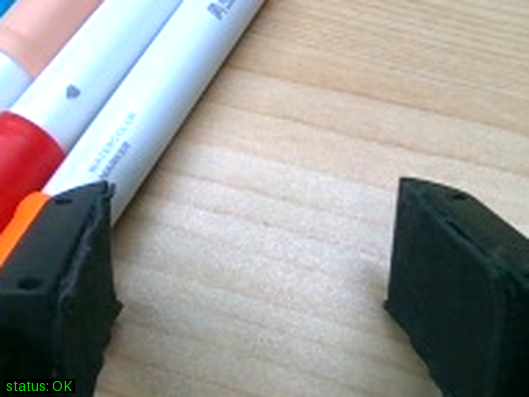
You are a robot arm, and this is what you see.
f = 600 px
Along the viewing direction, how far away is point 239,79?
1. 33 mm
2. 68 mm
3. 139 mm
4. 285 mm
3. 139 mm
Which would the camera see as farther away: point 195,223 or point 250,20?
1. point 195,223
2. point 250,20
2. point 250,20
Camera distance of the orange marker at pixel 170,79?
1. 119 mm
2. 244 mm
1. 119 mm
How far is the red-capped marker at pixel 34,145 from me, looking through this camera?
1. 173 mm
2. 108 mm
2. 108 mm
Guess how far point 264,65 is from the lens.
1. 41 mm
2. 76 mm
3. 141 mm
3. 141 mm
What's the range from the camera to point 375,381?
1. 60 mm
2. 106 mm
2. 106 mm
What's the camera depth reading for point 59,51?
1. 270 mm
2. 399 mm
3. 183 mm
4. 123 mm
4. 123 mm
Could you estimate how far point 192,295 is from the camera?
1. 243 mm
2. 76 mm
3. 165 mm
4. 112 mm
4. 112 mm
